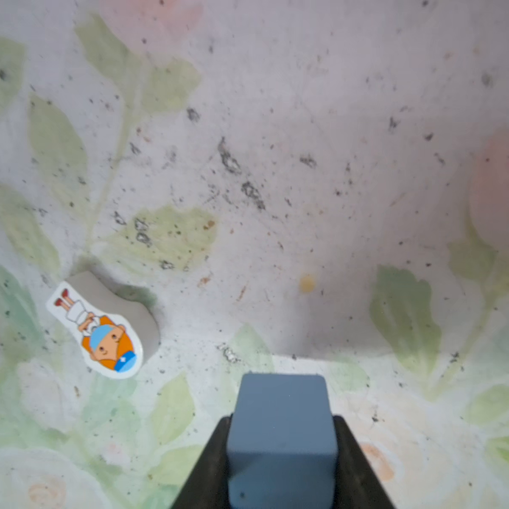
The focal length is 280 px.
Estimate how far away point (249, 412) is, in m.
0.09
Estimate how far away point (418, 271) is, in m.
0.12
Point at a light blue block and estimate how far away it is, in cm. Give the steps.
Pixel: (282, 442)
Edges: (227, 441), (336, 441)
Size in pixels = 336 - 227 = 109 px
Physical size ~ 3.0 cm
Depth = focal length * physical size / size in pixels = 280 * 3.0 / 109 = 7.7 cm
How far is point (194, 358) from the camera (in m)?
0.14
